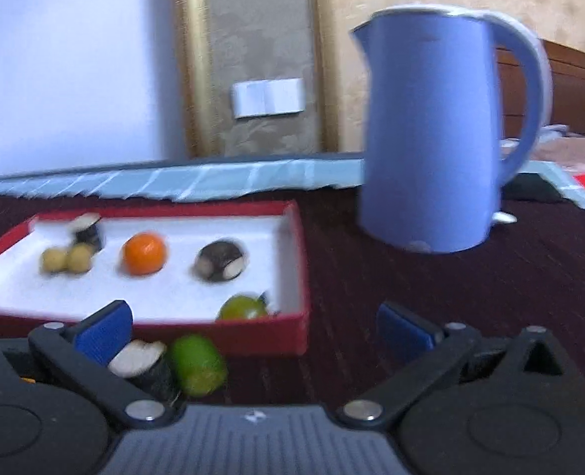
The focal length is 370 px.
[INFO] the spot at pixel (374,255) z distance from camera (centimeters): 34.4
[INFO] lens-to-spot at pixel (101,400) distance (centimeters): 5.8
[INFO] farther from viewpoint the spot at pixel (465,36) vs the spot at pixel (321,76): spot at pixel (321,76)
[INFO] real distance the spot at pixel (321,76) to the spot at pixel (101,400) (centimeters): 99.1
